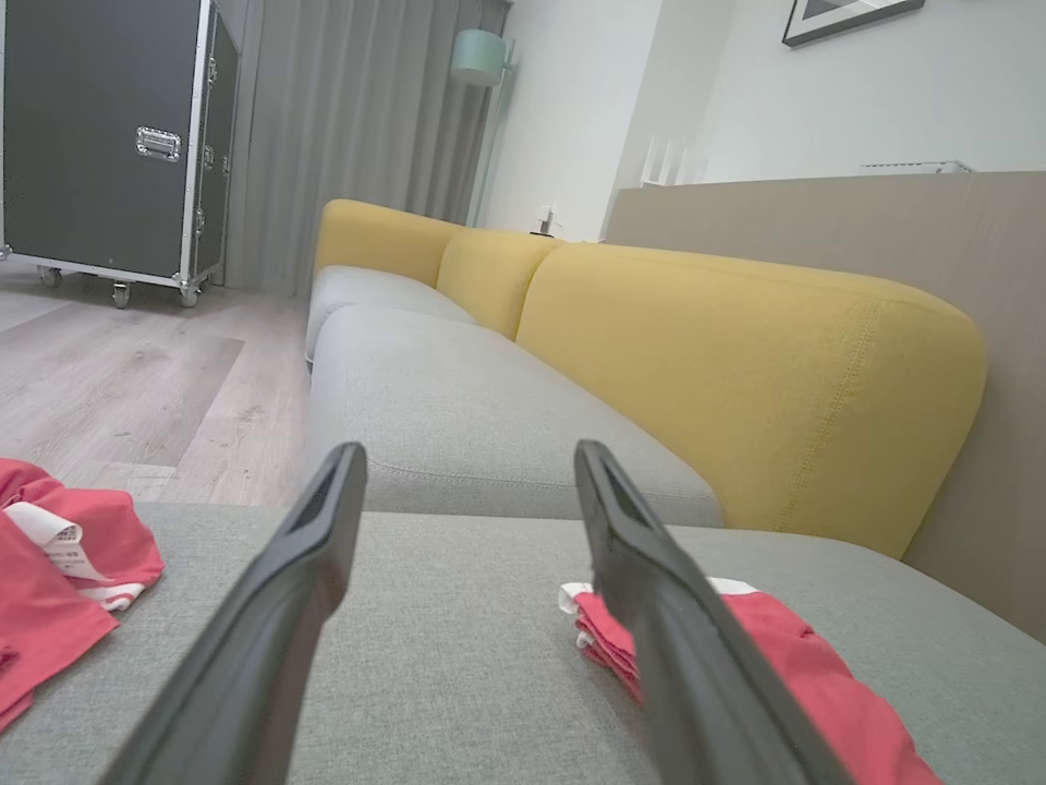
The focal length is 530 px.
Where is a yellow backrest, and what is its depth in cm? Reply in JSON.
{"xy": [798, 372], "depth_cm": 74.3}
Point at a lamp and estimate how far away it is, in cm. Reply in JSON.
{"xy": [483, 63], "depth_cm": 281.4}
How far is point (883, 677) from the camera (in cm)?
34.4
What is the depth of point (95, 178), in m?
2.048
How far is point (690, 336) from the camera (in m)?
0.951
